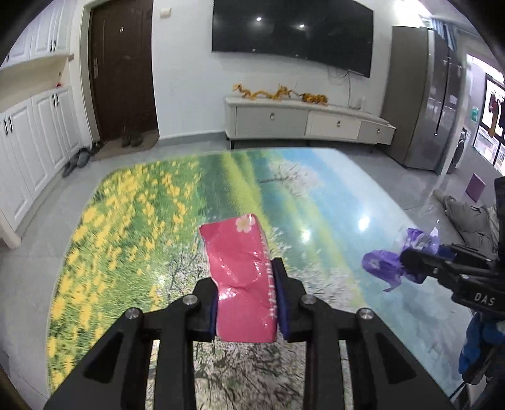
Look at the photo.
Operator: What distance separates the pink plastic tissue pack at pixel (240, 268) from the glossy landscape-printed table at pixel (133, 252)?
Robot: 0.182 m
Operator: What's the pink plastic tissue pack at pixel (240, 268)'s width?
Robot: 0.029 m
Operator: How far is the glossy landscape-printed table at pixel (133, 252) from where the picture was taken?
Robot: 0.209 m
